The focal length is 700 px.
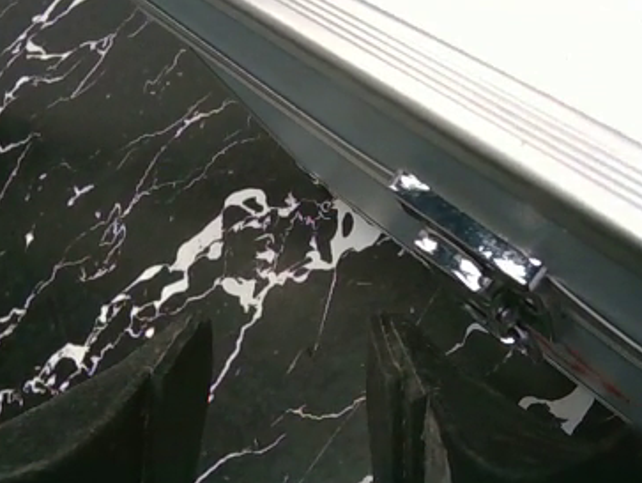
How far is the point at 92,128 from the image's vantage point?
13.89 inches

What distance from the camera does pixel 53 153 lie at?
0.359 m

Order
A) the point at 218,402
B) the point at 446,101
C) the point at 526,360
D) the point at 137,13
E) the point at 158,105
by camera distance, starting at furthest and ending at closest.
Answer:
the point at 137,13, the point at 158,105, the point at 218,402, the point at 526,360, the point at 446,101

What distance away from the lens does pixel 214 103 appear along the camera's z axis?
1.056 feet

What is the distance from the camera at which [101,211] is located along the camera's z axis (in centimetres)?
32.8

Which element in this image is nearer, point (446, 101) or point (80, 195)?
point (446, 101)

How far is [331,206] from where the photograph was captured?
0.274 m

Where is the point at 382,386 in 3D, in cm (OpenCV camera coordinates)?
(1.0, 2.4, 11.6)

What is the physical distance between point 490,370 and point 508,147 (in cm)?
16.1

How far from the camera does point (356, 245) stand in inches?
10.34

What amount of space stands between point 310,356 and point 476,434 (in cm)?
17.8

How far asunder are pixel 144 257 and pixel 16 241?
0.085 m

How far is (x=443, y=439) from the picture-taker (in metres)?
0.077

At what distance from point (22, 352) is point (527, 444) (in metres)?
0.291

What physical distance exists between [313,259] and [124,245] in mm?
97

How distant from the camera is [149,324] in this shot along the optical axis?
291 mm

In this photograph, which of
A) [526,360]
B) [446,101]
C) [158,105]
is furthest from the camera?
[158,105]

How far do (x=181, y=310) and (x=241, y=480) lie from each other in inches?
2.95

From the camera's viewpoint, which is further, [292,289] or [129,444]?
[292,289]

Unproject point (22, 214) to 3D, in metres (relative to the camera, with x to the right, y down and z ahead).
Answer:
(-0.151, -0.013, 0.352)

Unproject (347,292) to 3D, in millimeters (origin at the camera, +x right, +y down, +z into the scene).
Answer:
(10, 19, 257)

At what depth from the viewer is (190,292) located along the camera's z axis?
0.288m

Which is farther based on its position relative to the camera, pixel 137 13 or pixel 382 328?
pixel 137 13
